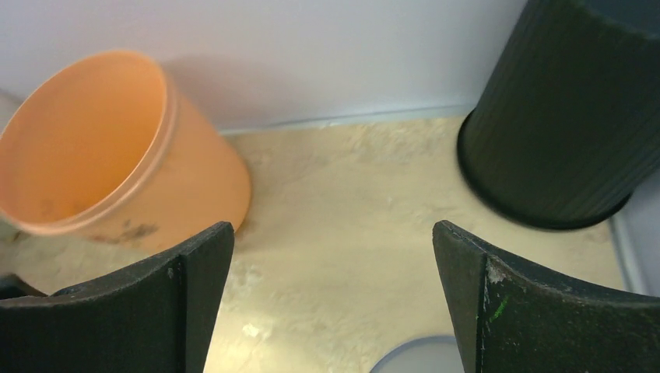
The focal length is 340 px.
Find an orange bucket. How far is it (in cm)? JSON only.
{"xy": [103, 124], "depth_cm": 47.7}
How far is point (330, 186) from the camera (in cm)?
55.4
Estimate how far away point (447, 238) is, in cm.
13.2
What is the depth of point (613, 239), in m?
0.434
